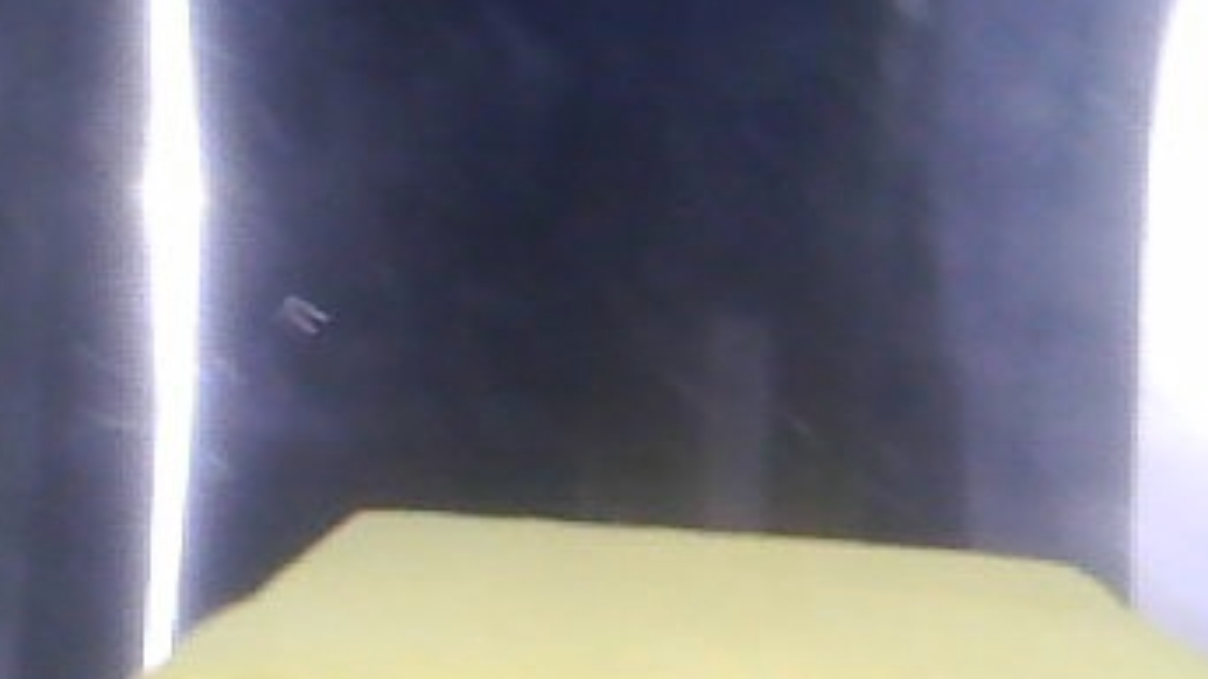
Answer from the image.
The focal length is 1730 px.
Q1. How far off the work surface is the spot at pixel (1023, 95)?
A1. Its height is 0.0 cm.

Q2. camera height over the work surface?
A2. The camera is at 18.6 cm.

